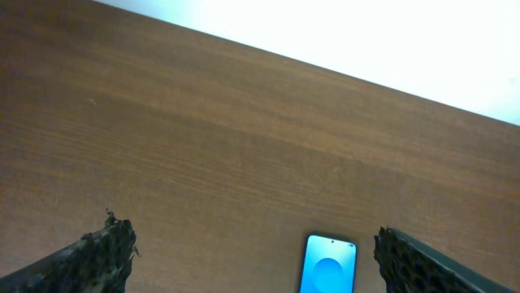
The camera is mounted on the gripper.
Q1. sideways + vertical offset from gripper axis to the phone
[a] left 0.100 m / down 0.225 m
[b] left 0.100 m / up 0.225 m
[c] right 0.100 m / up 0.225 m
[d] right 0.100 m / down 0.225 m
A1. [d] right 0.100 m / down 0.225 m

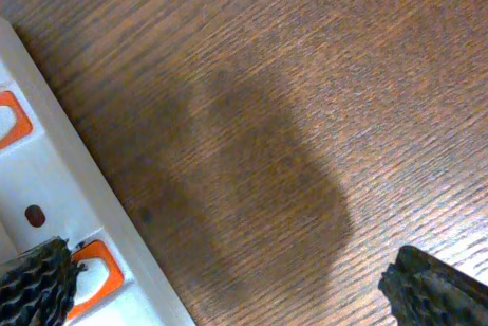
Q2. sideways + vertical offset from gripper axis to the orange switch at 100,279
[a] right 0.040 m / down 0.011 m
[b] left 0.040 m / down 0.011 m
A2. [b] left 0.040 m / down 0.011 m

